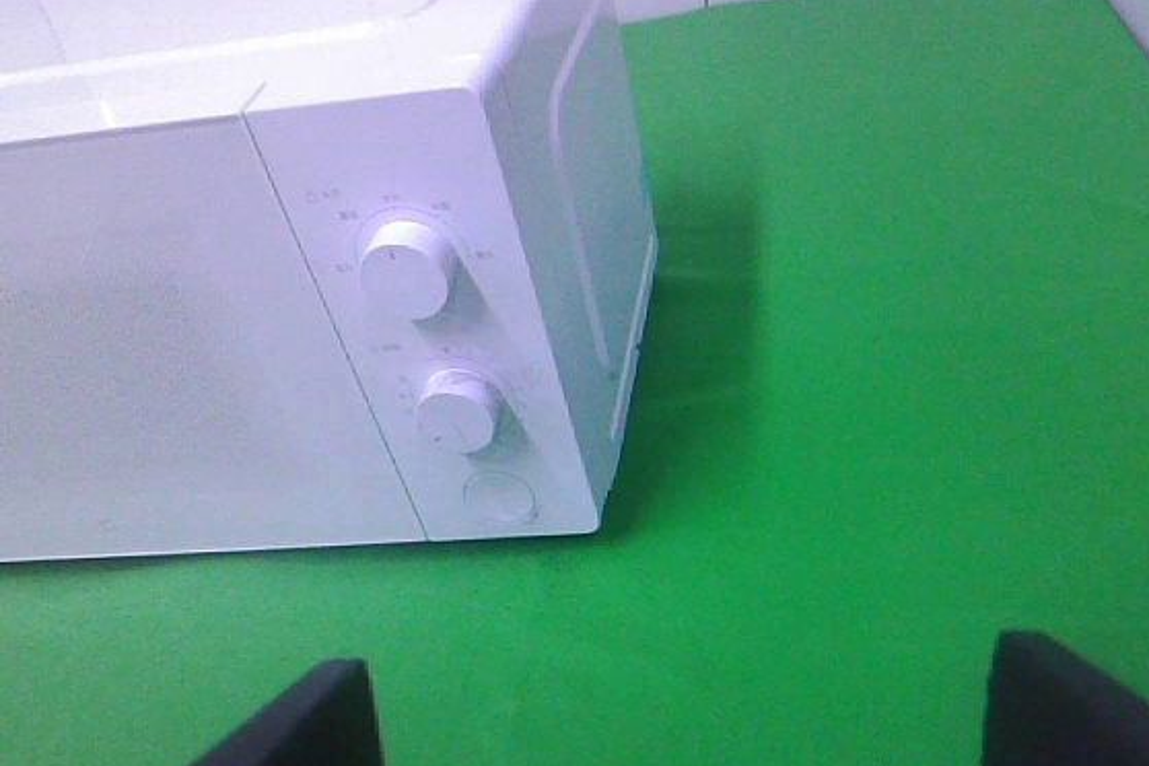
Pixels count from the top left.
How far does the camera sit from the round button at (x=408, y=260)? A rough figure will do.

41 cm

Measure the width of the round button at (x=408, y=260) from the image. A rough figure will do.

4 cm

